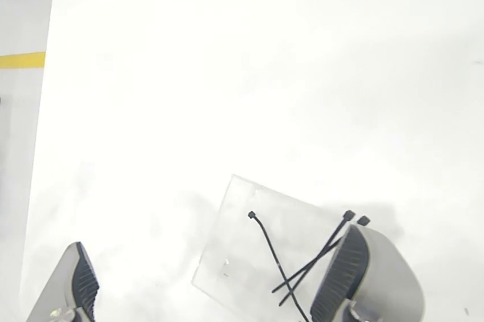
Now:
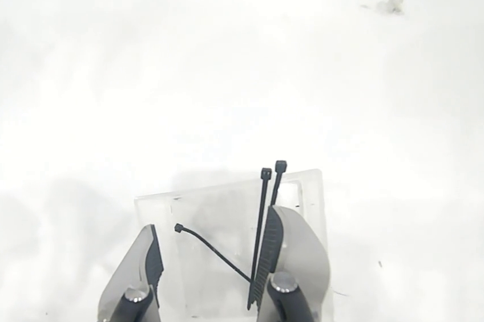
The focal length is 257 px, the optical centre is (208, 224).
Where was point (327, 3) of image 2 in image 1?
[438, 59]
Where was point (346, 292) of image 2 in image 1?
out of view
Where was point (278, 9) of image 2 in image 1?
[386, 66]
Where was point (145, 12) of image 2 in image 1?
[268, 71]
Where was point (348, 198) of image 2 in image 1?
[437, 239]
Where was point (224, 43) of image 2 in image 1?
[329, 93]
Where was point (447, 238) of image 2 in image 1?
out of view
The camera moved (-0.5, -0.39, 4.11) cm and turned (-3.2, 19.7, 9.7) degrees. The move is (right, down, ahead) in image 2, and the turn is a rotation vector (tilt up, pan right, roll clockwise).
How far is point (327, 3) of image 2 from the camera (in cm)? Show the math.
Same point in image 1: (438, 59)
Lens distortion: small
Corrected for the turn = (438, 59) rotated by (3.2, -19.7, -9.7) degrees = (293, 47)
Shift in y = 47 - 3 = 44 px
Pixels from centre = 47 - 224 = -177 px
Depth = (focal length · move down - pixels from centre · move ahead) / shift = (257 · (-0.39) - (-177) · 4.11) / 44 = (-100.23 - (-727.47)) / 44 = 627.24 / 44 = 14.3 cm
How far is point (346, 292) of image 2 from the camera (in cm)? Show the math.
Same point in image 1: out of view, so can't triangulate
Depth by eye ≈ 15.5 cm
